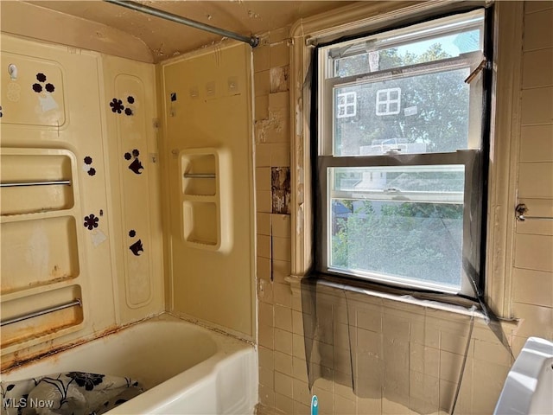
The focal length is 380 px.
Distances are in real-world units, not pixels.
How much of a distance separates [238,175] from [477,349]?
4.32 feet

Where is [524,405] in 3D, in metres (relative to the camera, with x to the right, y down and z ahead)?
(0.49, 0.39, 0.76)

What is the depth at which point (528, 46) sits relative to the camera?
1.21m

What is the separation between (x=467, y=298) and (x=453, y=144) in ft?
1.89

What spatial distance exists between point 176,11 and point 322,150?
0.94 metres

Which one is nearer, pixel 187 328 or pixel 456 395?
pixel 456 395

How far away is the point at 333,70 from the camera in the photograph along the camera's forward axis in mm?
1767

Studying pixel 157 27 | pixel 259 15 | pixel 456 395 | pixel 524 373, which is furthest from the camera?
pixel 157 27

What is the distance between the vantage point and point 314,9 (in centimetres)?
164

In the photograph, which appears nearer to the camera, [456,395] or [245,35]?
[456,395]

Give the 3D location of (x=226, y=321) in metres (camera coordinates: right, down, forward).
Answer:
(-0.28, 0.64, 2.16)

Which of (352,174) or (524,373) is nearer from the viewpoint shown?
(524,373)

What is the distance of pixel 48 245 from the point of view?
198 centimetres

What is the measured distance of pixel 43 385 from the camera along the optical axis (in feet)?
5.84

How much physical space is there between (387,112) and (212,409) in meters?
1.56

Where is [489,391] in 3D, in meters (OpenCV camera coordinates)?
(0.76, 0.65, 1.37)

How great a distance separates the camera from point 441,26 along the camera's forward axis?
1445 mm

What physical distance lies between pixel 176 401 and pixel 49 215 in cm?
110

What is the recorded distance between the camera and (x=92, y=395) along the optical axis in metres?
1.85

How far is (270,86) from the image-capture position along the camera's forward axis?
1859 mm

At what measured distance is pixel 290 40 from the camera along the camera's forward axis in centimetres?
175

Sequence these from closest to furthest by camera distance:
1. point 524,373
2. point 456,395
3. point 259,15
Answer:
1. point 524,373
2. point 456,395
3. point 259,15

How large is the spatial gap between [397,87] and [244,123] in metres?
0.78
